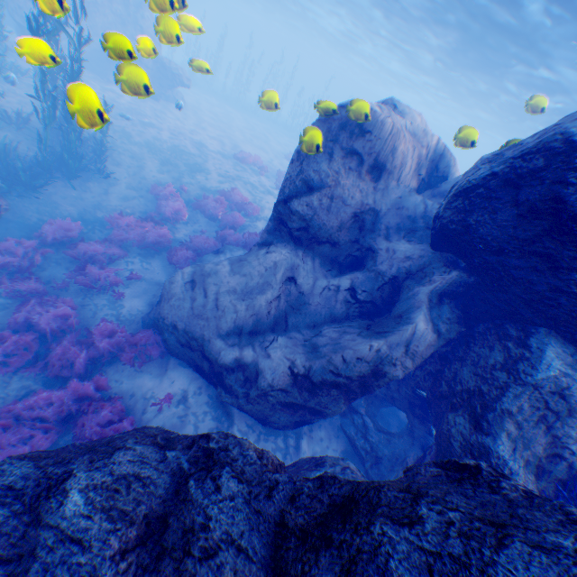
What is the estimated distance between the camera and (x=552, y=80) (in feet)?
58.5

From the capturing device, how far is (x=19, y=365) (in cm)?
746

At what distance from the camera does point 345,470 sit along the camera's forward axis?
4863 mm

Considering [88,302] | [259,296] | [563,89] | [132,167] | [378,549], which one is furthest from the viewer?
[563,89]

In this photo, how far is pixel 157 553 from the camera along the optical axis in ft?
9.03

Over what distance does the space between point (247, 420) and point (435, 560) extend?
6.12 metres

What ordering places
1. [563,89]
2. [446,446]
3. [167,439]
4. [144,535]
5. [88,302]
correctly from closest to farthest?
[144,535], [167,439], [446,446], [88,302], [563,89]

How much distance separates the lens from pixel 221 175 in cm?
1778

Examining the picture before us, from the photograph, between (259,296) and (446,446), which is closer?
(446,446)

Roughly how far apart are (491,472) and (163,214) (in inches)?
567

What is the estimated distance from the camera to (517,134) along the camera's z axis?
36219mm

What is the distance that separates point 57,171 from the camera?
12.4 metres

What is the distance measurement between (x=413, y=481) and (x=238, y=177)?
1883 centimetres

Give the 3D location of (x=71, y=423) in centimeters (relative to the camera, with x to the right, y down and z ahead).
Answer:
(-504, 313, 670)

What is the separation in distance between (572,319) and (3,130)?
19.4 metres

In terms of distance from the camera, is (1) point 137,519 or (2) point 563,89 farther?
(2) point 563,89

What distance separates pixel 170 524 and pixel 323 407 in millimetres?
4309

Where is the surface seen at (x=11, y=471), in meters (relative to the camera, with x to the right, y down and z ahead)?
(-2.95, 1.94, 3.07)

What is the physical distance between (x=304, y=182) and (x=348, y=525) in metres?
6.55

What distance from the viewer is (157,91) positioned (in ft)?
76.4

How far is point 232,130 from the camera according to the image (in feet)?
91.9

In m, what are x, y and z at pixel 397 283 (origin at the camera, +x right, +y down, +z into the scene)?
(2.66, -0.12, 7.05)

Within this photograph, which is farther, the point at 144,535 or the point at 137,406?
the point at 137,406
